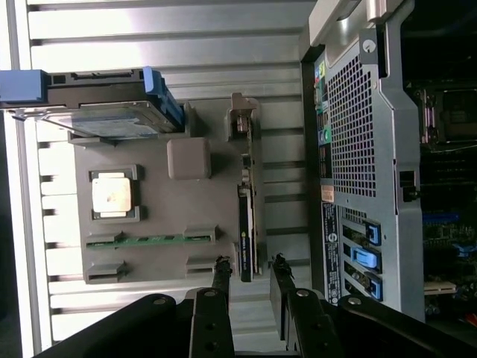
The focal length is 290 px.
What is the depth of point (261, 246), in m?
0.346
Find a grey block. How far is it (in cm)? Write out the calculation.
Pixel: (188, 153)
Edges: (168, 158), (210, 158)
Size in the image = 210 - 168 = 42 px
Physical size ≈ 3.0 cm
Distance from the camera = focal length · physical size / size in the image = 290 · 3.0 / 42 = 20.7 cm
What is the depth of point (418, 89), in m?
0.334
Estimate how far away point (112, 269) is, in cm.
32.1
